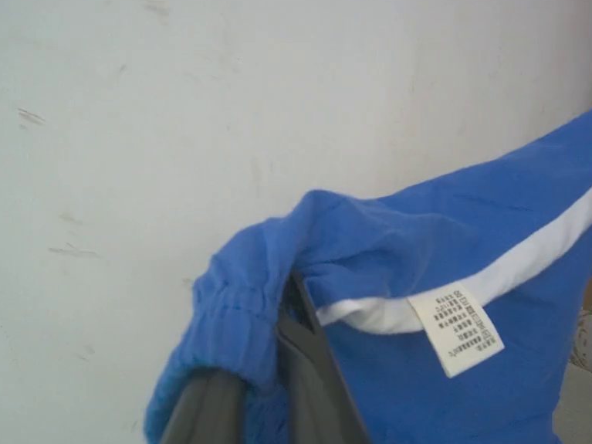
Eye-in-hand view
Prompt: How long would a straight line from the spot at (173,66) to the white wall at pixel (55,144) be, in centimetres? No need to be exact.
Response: I'd say 10cm.

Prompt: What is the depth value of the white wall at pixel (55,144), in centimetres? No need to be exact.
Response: 26cm or so.

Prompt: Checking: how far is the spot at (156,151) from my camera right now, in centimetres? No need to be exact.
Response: Roughly 30cm from the viewpoint.

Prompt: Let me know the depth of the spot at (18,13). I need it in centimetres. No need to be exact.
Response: Close to 22cm.

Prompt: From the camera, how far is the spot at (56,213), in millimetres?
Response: 271mm from the camera.

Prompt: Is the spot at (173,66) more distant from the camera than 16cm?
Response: Yes

